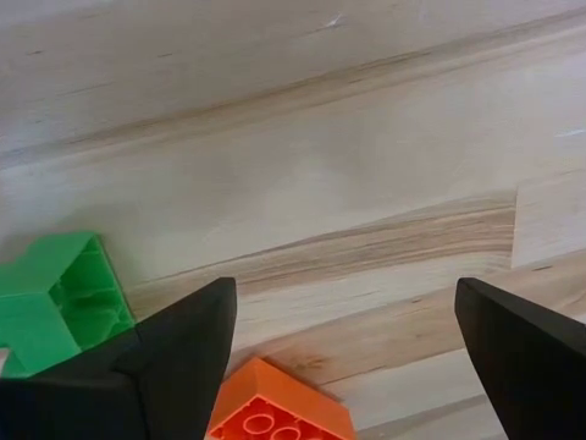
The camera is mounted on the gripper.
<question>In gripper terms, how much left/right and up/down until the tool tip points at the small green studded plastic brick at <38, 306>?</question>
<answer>3.3 inches to the left and 0.1 inches down.</answer>
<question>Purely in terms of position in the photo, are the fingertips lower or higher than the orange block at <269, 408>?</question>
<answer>Higher.</answer>
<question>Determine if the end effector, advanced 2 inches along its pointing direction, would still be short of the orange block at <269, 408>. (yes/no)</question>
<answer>No.</answer>
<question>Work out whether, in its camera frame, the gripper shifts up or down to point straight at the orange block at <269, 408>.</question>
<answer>Down.</answer>
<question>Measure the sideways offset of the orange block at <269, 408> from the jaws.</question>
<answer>1.1 inches to the left.</answer>
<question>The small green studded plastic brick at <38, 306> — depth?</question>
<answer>4.2 inches.</answer>
